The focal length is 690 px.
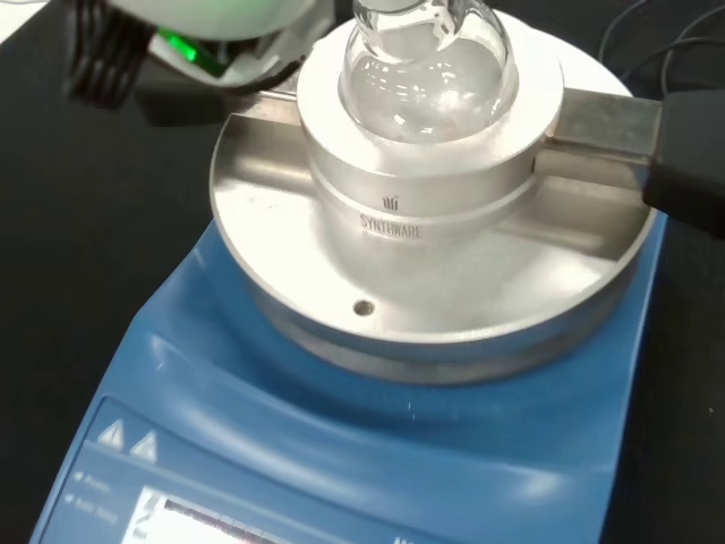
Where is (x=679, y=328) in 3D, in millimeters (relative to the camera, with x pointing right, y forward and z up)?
(128, 284, -22)

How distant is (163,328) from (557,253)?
0.13 meters

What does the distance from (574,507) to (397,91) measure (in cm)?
12.3

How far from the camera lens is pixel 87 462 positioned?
0.711 ft

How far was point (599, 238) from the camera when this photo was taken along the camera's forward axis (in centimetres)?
20.0

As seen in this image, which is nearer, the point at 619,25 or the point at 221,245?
the point at 221,245

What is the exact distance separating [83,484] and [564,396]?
14.9cm

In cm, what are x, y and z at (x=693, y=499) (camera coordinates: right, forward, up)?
(11.6, 24.6, -8.0)

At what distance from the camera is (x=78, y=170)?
1.171 ft

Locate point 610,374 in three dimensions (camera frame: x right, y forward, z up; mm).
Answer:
(74, 211, -31)

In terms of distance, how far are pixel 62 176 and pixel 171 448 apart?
200 mm

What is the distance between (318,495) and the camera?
20.0 centimetres

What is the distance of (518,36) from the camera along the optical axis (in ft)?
0.69

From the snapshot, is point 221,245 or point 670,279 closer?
point 221,245

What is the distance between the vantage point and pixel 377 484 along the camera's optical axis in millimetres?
197

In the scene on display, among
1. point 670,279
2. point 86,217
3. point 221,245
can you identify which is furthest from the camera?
point 86,217

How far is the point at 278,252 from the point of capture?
0.21 m

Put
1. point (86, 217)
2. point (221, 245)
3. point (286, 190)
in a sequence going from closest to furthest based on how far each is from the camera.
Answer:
point (286, 190) < point (221, 245) < point (86, 217)

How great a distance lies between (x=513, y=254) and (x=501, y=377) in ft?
0.12

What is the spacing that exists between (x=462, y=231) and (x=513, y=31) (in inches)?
2.58

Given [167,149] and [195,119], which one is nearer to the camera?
[195,119]

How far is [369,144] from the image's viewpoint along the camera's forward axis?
192 millimetres

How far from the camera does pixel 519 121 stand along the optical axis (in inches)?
7.54
